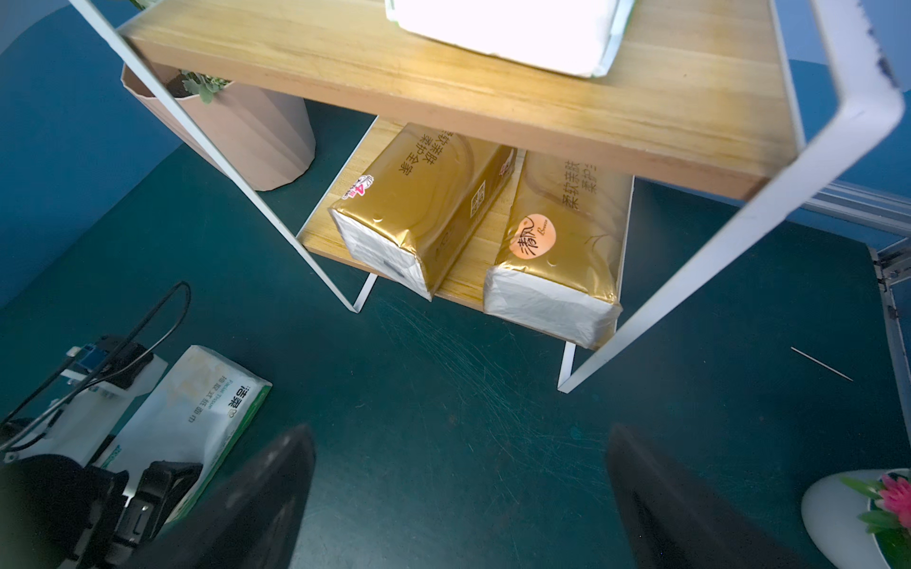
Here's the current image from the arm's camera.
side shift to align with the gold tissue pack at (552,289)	2.3in right
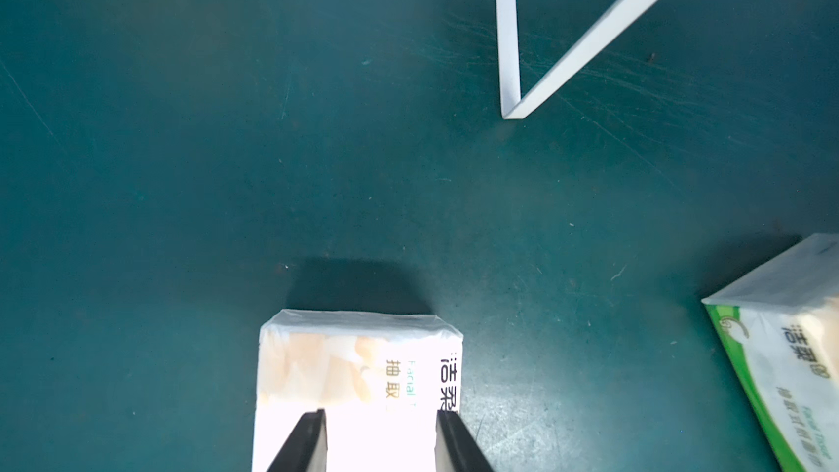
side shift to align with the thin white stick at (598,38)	3.1in right
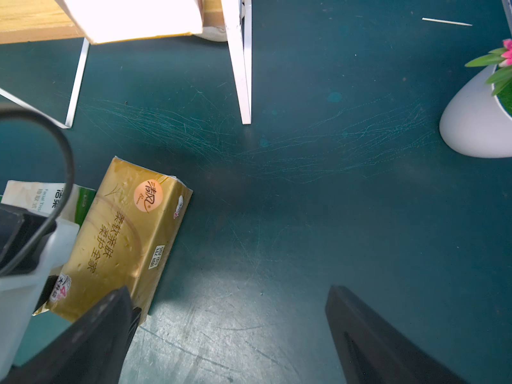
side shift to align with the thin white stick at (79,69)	10.0in left
